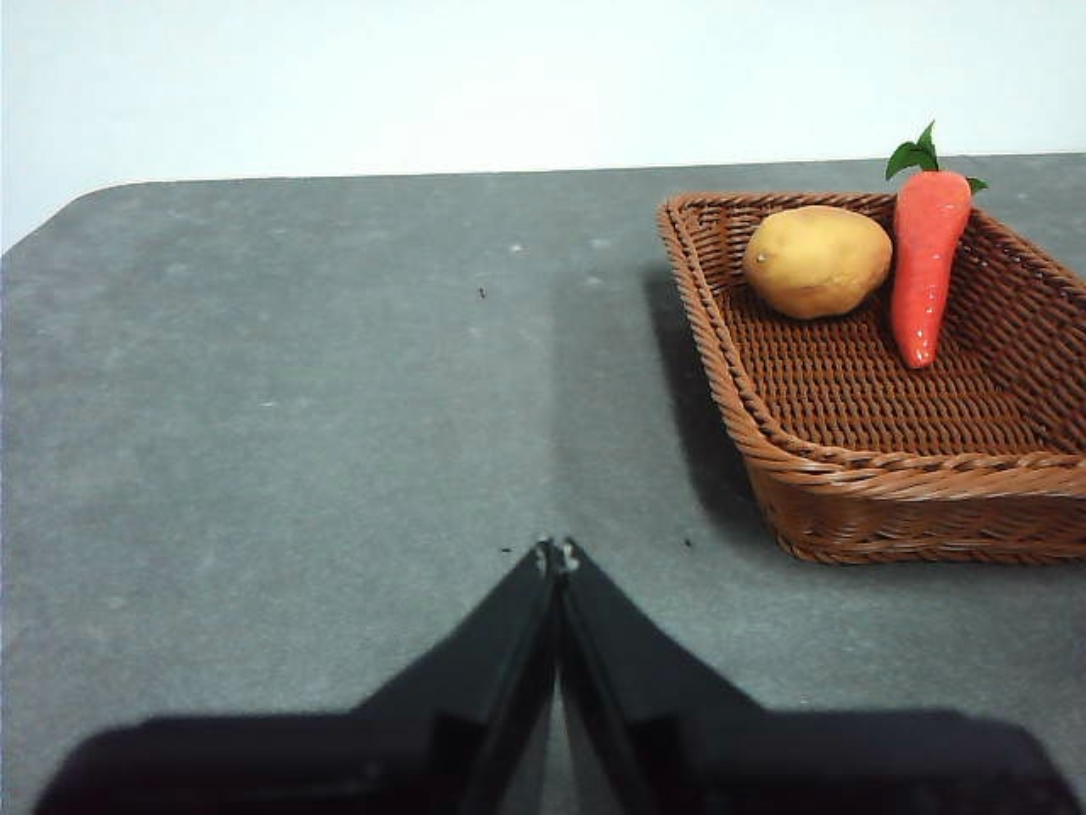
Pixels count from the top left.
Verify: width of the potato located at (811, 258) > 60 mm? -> Yes.
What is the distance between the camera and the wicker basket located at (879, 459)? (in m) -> About 0.259 m.
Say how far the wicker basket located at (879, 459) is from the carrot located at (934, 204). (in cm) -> About 25.0 cm.
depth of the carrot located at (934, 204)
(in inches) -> About 17.4 in.
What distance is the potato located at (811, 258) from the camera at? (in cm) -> About 41.9 cm.
